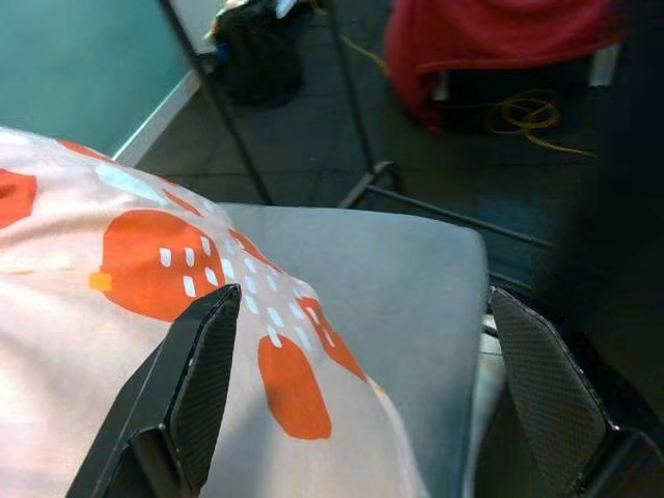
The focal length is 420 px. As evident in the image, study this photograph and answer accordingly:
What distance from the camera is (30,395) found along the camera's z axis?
108 millimetres

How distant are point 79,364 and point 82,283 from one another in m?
0.044

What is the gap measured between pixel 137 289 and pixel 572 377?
5.98 inches

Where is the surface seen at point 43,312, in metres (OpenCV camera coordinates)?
(-0.091, 0.022, 0.131)

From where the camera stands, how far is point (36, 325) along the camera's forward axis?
125 mm

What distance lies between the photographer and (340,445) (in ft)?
0.596

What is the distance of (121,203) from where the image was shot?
0.213 metres

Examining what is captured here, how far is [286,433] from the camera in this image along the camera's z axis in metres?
0.164

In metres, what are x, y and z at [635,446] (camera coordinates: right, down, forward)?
(0.048, 0.033, 0.068)

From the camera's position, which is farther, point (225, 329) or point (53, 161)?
point (53, 161)

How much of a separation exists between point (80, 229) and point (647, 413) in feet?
0.661

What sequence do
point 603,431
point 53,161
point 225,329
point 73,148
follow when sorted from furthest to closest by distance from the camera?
point 73,148 → point 53,161 → point 225,329 → point 603,431

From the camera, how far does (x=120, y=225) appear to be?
0.199m

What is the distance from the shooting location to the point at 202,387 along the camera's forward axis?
83mm

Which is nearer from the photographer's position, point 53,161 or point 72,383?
point 72,383

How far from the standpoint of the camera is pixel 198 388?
81 mm

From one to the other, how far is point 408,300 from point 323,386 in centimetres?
39.6

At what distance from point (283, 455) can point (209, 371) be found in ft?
0.280

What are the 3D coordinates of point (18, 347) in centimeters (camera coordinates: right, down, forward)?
(-8.8, 2.9, 11.6)

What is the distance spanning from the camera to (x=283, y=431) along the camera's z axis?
0.535ft

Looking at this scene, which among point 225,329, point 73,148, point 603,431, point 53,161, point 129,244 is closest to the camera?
point 603,431

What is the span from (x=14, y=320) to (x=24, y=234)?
53mm
